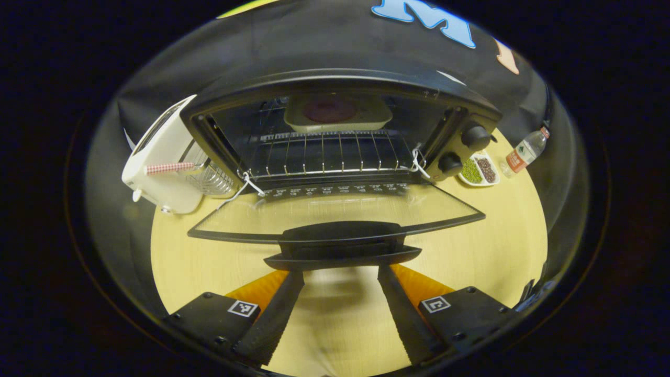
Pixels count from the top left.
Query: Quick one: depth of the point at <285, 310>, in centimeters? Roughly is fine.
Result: about 8 centimeters
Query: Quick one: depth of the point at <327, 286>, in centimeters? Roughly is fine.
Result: about 18 centimeters
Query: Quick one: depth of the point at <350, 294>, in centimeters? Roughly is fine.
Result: about 17 centimeters
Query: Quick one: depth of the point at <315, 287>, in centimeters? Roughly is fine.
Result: about 18 centimeters
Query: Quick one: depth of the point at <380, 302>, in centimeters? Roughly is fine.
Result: about 16 centimeters
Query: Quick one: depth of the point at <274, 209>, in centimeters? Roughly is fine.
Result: about 23 centimeters
